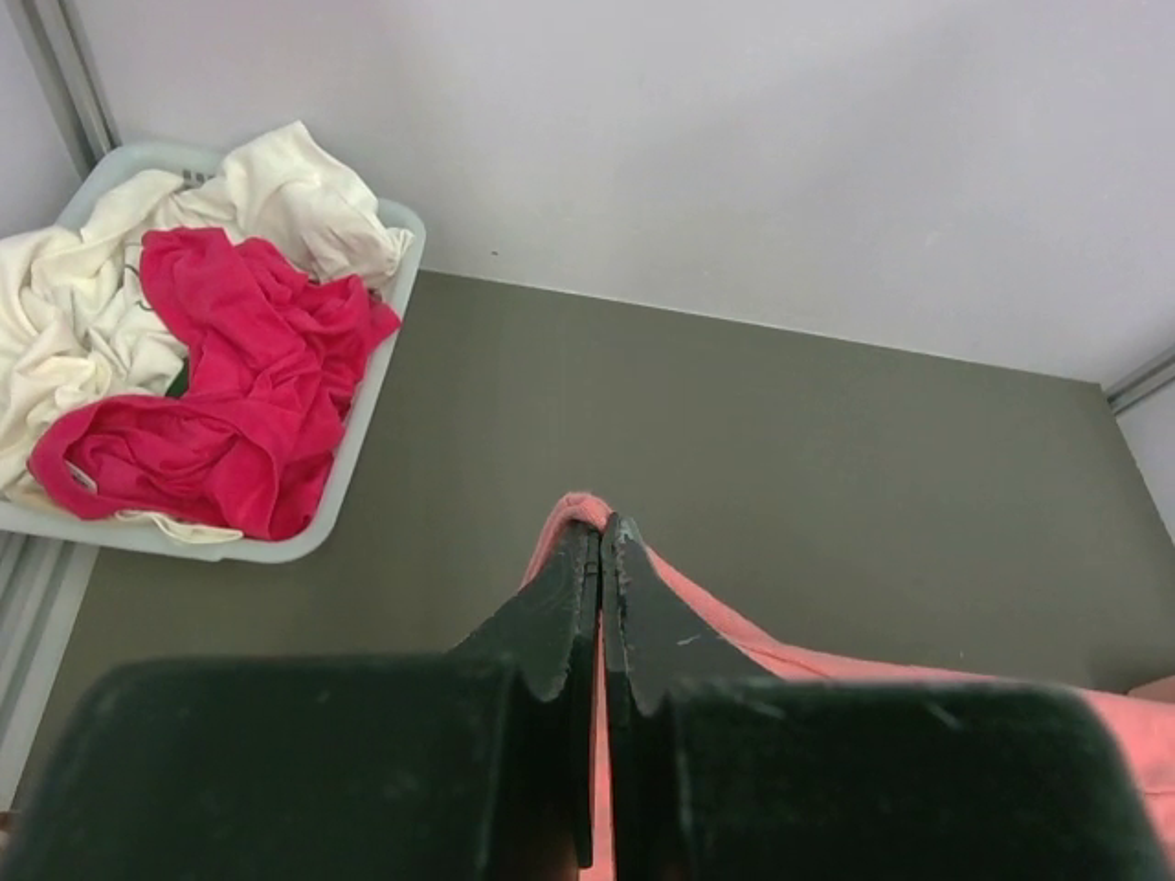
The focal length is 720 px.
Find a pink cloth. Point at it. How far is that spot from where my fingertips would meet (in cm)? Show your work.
Where the fingertips would meet: pixel (601, 534), depth: about 14.9 cm
Pink cloth: pixel (234, 454), depth: about 46.2 cm
Forward = object depth - fingertip depth = 46.2 - 14.9 = 31.3 cm
Right of the fingertips: about -23.6 cm
Down from the fingertips: about -1.1 cm
Distance = sqrt(forward^2 + right^2 + down^2) = sqrt(31.3^2 + (-23.6)^2 + (-1.1)^2) = 39.2 cm
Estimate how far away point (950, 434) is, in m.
0.834
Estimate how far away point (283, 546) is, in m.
0.466
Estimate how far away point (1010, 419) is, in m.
0.877
